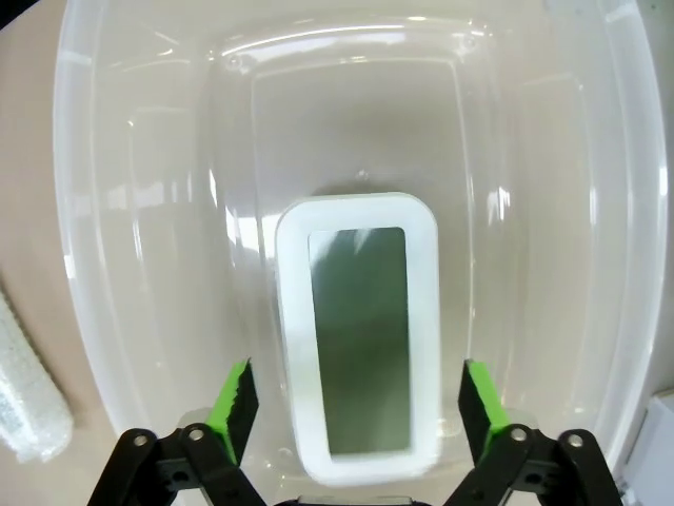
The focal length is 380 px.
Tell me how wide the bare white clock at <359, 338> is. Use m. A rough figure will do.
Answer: 0.07 m, roughly.
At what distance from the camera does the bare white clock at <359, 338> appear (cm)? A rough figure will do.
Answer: 17 cm.
